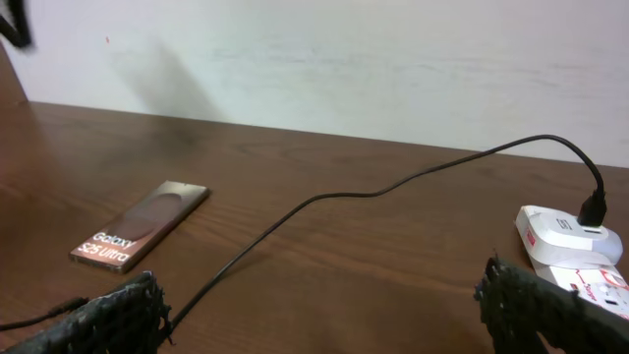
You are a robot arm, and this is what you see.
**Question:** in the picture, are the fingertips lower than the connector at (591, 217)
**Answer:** yes

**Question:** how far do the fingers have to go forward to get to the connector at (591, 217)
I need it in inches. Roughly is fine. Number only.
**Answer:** 7

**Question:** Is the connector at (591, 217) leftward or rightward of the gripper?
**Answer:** right

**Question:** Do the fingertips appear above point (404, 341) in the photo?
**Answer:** yes

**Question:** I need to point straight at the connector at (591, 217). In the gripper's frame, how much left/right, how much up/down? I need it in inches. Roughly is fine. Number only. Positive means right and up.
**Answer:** 10, -3

